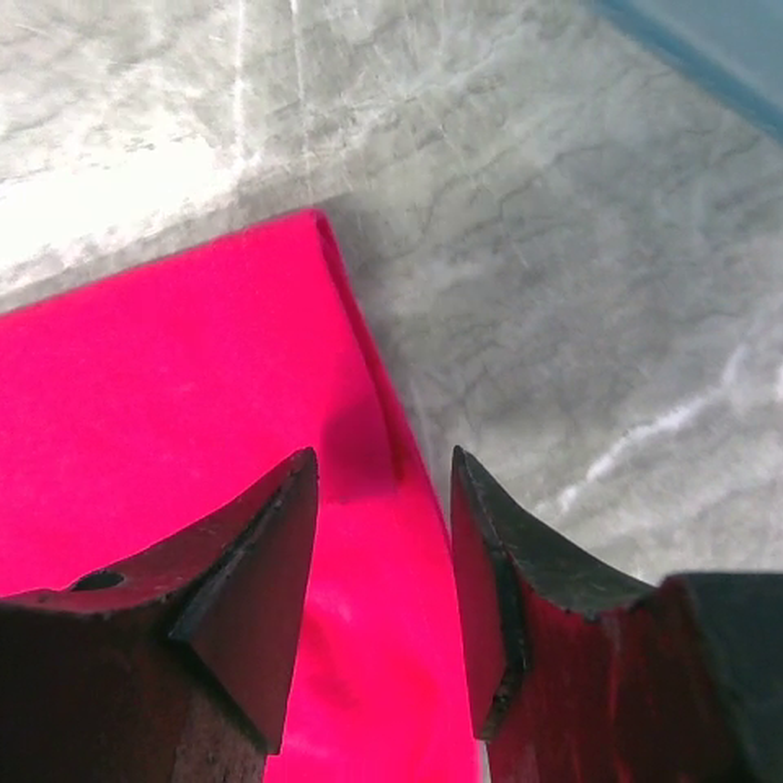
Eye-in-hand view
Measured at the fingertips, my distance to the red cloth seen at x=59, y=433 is 80 mm.
